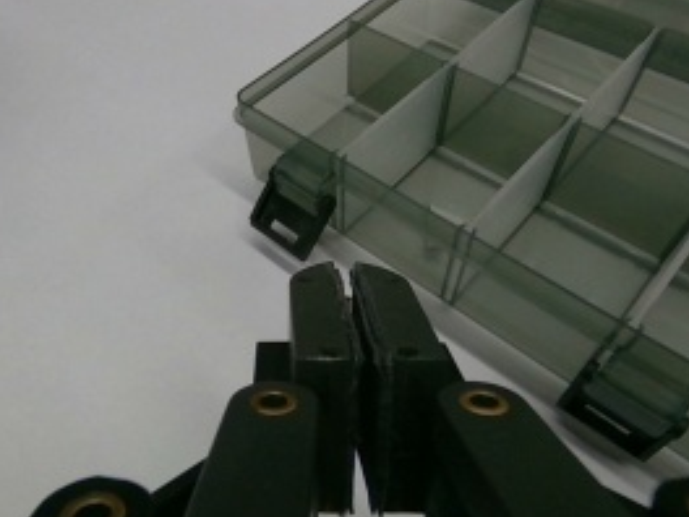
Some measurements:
Query: So how far away from us is pixel (257, 335) in this picture (centimetres)?
Result: 19
Query: Distance of pixel (223, 322) from the lens (centimetres)?
Result: 19
Query: Estimate depth: pixel (630, 176). Report lengths in centimetres.
Result: 19
